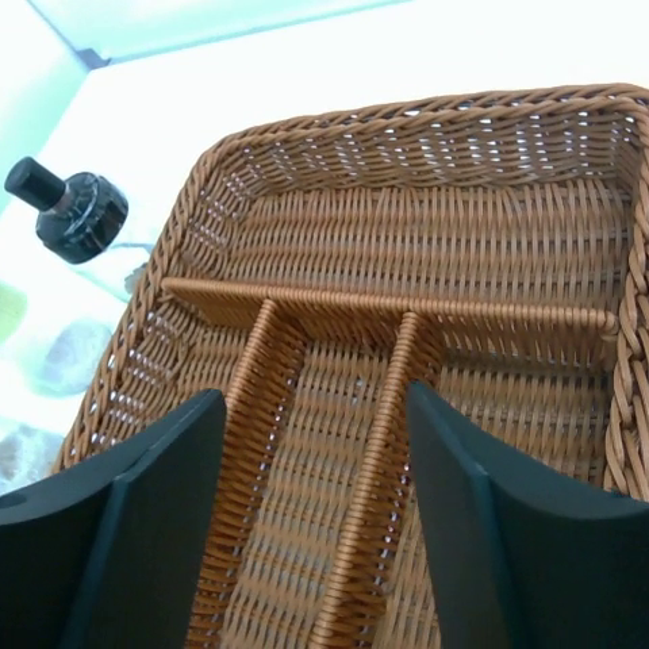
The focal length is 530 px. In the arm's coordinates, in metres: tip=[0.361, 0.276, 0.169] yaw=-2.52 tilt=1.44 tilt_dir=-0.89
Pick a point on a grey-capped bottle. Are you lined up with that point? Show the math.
Grey-capped bottle: pixel (84, 226)
Where the gripper would land, going straight down: (444, 503)
Gap right in the image ≈ -0.176 m
Gap up in the image ≈ 0.166 m
Image right, in the arm's axes = (cos(yaw), sin(yaw)) = (cos(-2.52), sin(-2.52)) = (-0.813, -0.582)
Image up, in the arm's axes = (-sin(yaw), cos(yaw)) = (0.582, -0.813)
Move = gap right * image right + gap up * image up = -0.176 * (-0.813, -0.582) + 0.166 * (0.582, -0.813) = (0.240, -0.033) m
New position = tip + move = (0.361, 0.276) + (0.240, -0.033) = (0.601, 0.243) m
Length of the move = sqrt(0.240^2 + (-0.033)^2) = 0.242 m
Lined up (within 0.02 m)? 0.242 >= 0.02, so no
